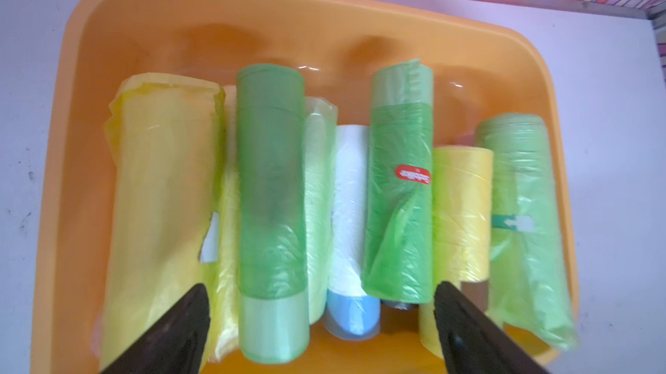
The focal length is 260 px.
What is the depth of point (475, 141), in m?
0.215
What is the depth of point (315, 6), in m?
0.175
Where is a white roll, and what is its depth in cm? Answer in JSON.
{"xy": [349, 207], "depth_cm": 19.2}
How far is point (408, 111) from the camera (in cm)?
17.1
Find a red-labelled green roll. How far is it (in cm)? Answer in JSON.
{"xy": [399, 226], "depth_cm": 16.1}
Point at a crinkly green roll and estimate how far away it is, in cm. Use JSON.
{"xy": [524, 226], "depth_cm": 18.1}
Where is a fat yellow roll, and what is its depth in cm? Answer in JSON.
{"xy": [160, 186], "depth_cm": 11.9}
